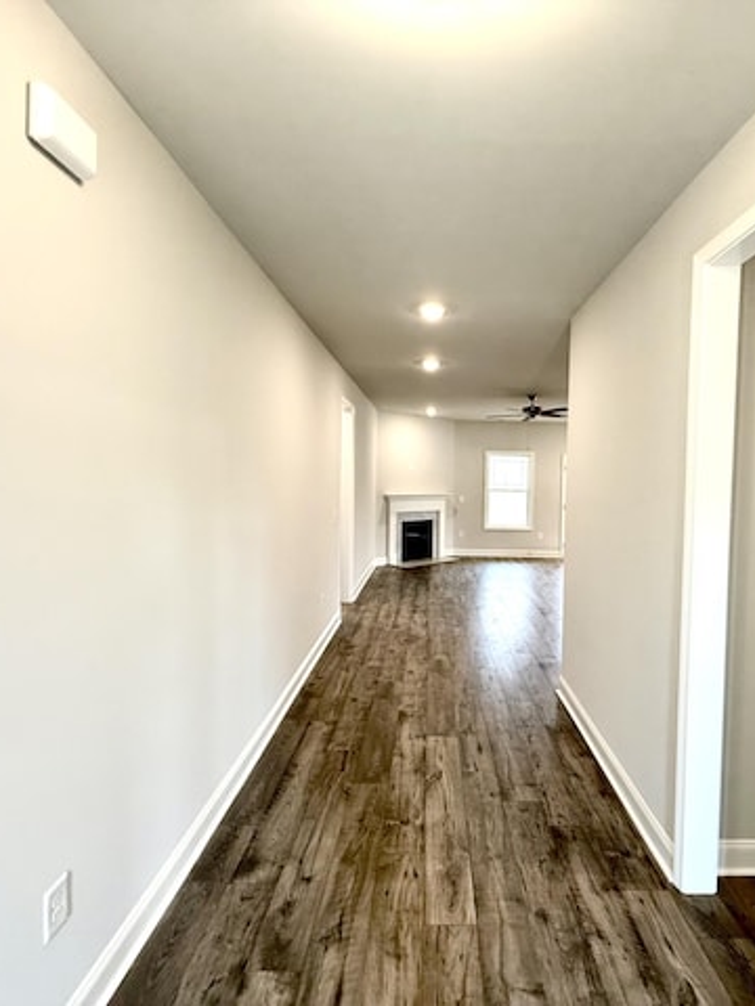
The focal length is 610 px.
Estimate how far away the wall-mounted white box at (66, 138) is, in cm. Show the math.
Endpoints: (26, 96), (97, 167)
True span ≈ 21.9 cm
Apparent span = √((97 - 26)² + (167 - 96)²) = 100 px
Depth = focal length · true span / apparent span = 610 · 21.9 / 100 = 133.6 cm
